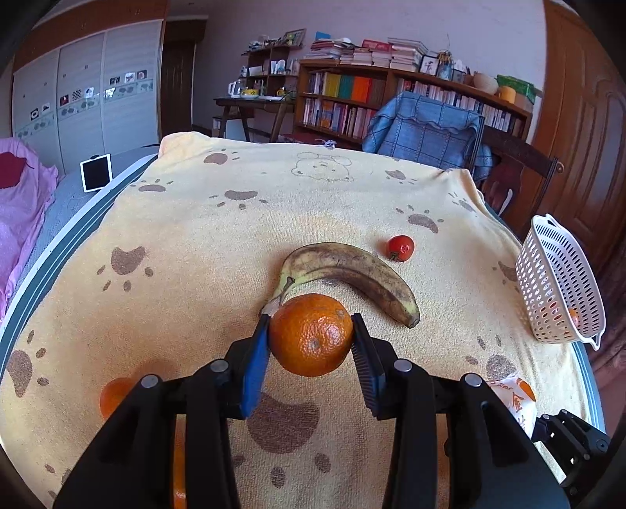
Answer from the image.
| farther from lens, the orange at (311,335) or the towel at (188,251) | The towel |
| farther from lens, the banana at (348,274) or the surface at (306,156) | The surface at (306,156) |
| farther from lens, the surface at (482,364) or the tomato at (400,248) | The tomato at (400,248) |
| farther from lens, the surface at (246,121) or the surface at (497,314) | The surface at (246,121) |
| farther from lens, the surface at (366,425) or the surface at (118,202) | The surface at (118,202) |
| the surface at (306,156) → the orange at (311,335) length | 15 inches |
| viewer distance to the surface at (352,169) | 16 inches |
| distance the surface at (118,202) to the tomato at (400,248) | 14 inches |
